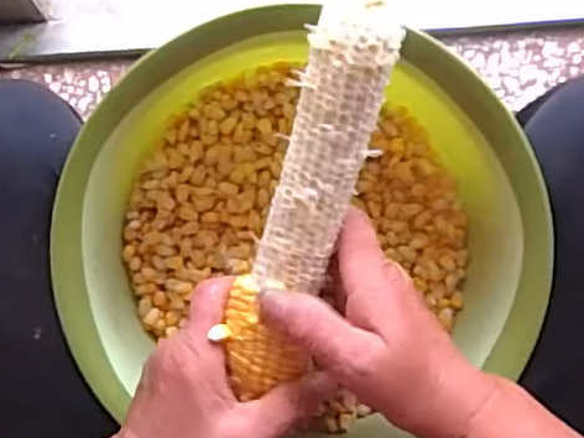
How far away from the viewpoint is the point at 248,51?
443 millimetres

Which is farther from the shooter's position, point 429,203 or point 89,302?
point 429,203

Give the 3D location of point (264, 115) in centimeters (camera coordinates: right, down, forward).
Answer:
(-1.8, -6.4, 45.3)

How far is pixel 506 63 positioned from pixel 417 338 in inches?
24.01

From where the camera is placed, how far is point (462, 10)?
0.88 m

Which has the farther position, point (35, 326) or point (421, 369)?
point (35, 326)

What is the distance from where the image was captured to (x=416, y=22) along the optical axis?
2.866 ft

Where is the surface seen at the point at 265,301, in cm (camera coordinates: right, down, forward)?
(-1.3, 4.0, 35.1)

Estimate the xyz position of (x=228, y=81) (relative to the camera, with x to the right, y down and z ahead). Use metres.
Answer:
(-0.040, -0.084, 0.441)

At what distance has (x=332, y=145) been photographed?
1.136ft

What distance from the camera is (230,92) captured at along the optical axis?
444 millimetres

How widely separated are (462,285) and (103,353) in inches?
8.92

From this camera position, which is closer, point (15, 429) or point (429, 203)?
point (15, 429)

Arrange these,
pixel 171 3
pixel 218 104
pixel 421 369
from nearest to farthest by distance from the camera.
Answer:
pixel 421 369
pixel 218 104
pixel 171 3

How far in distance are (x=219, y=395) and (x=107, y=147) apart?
151 mm

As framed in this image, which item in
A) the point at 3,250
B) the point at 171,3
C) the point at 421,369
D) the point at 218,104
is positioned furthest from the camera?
the point at 171,3

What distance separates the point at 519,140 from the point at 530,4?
1.889 ft

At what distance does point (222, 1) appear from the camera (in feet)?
2.99

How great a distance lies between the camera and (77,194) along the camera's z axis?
0.40m

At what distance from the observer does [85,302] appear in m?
0.41

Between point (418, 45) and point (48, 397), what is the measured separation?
10.83 inches

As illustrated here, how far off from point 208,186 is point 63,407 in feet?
0.52

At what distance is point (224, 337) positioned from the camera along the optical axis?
0.37 m
